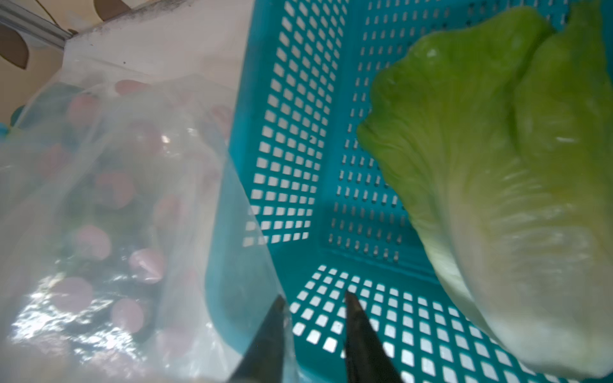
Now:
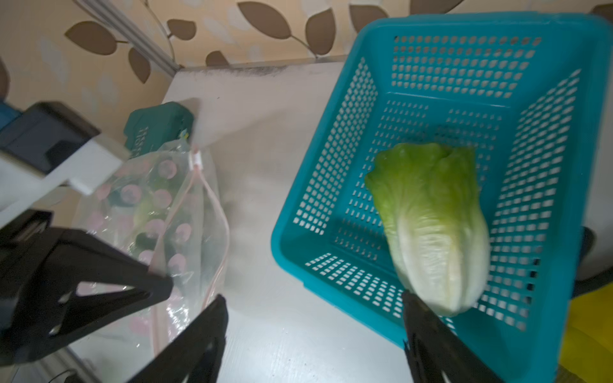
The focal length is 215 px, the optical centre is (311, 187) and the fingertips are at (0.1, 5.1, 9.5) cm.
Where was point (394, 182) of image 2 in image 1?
[423, 127]
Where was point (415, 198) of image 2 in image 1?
[481, 153]
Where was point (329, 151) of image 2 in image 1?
[283, 97]
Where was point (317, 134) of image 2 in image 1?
[249, 66]
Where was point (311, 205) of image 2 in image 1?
[274, 202]
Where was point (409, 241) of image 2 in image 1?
[478, 248]
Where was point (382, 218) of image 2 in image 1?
[401, 197]
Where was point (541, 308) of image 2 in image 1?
out of view
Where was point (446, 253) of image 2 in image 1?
[579, 270]
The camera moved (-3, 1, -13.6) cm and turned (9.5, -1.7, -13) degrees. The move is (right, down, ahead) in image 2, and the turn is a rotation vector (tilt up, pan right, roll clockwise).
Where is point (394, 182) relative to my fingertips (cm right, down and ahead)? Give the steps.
Match in image 1: (423, 127)
Lens distortion: small
Corrected for the turn = (423, 127) rotated by (-9.5, 1.7, 13) degrees = (435, 190)
Disparity in x = 435 - 394 = 41 px
Pixels from centre = 435 - 311 = 124 px
Depth = (focal length * move right - pixels from centre * move ahead) / disparity = (215 * (-3) - 124 * (-13.6)) / 41 = (-645 - (-1686.4)) / 41 = 1041.4 / 41 = 25.4 cm
Right of the camera = (x - centre x) * depth / focal length = (394 - 311) * 25.4 / 215 = 9.8 cm
Down from the camera = (y - centre y) * depth / focal length = (182 - 187) * 25.4 / 215 = -0.6 cm
From the fingertips = (right, down, depth) - fingertips = (9.8, -0.6, 25.4) - (0.1, 5.1, 9.5) = (9.7, -5.7, 15.9) cm
Between the fingers? no
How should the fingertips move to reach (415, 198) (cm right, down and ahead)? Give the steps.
Match in image 1: (481, 153)
Lens distortion: small
Corrected for the turn = (481, 153) rotated by (-9.5, 1.7, 13) degrees = (491, 229)
Disparity in x = 491 - 415 = 76 px
Pixels from centre = 491 - 311 = 180 px
Depth = (focal length * move right - pixels from centre * move ahead) / disparity = (215 * (-3) - 180 * (-13.6)) / 76 = (-645 - (-2448)) / 76 = 1803 / 76 = 23.7 cm
Right of the camera = (x - centre x) * depth / focal length = (415 - 311) * 23.7 / 215 = 11.5 cm
Down from the camera = (y - centre y) * depth / focal length = (198 - 187) * 23.7 / 215 = 1.2 cm
From the fingertips = (right, down, depth) - fingertips = (11.5, 1.2, 23.7) - (0.1, 5.1, 9.5) = (11.4, -3.9, 14.2) cm
Between the fingers? no
